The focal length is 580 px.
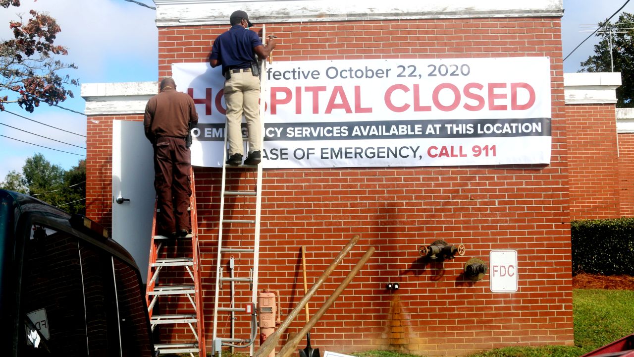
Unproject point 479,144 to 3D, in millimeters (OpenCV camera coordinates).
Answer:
(2188, -458, 7793)

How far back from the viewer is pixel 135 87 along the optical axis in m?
16.0

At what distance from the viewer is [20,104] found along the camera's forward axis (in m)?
13.8

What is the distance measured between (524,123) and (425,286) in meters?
2.57

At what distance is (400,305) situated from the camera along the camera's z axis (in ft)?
25.2

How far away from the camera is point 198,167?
790 centimetres

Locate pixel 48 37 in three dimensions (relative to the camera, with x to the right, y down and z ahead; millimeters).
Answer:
(-6601, -3456, 14219)

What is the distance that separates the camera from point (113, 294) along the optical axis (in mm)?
3475

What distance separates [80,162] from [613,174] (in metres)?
41.9

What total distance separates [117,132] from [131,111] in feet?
27.4

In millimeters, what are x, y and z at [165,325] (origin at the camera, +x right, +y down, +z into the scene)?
(-2048, 1981, 7793)

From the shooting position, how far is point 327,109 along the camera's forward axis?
7.86 metres

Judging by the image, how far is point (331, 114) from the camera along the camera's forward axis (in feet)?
25.7

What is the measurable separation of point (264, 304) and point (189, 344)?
1025mm

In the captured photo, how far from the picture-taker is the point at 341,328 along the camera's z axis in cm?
768

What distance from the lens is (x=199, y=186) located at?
786 centimetres

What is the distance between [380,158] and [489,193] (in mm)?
1548

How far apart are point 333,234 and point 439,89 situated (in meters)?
2.44
